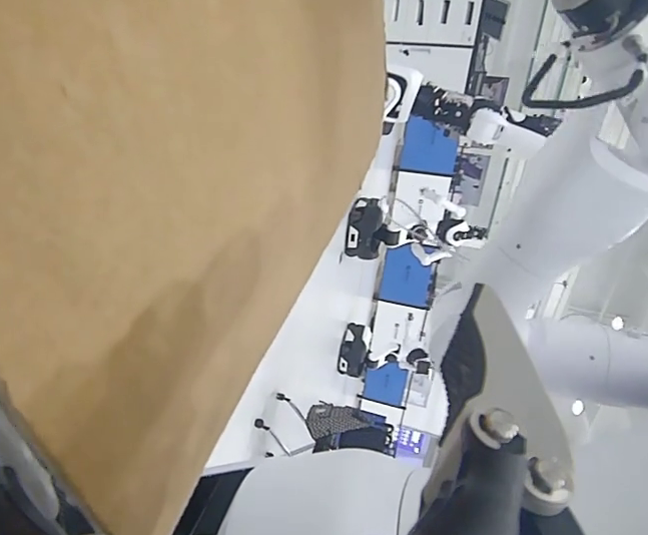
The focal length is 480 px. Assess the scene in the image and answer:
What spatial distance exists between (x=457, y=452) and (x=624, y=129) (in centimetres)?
47.6

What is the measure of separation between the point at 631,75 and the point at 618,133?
6.1 cm

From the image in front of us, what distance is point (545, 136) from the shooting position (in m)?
2.033

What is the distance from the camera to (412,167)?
6353mm

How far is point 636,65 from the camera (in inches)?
16.34

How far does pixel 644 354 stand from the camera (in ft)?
1.778

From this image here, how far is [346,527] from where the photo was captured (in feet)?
1.495

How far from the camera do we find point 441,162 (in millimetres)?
6222

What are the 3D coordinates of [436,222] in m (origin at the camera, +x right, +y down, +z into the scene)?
(1.082, -0.440, 4.994)

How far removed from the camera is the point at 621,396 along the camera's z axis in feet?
1.805

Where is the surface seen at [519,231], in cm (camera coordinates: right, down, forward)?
(19.5, -3.6, 52.7)

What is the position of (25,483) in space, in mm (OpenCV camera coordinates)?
(-50, 37, 72)

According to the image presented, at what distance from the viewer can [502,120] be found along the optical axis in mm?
2100

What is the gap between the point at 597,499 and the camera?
409 millimetres
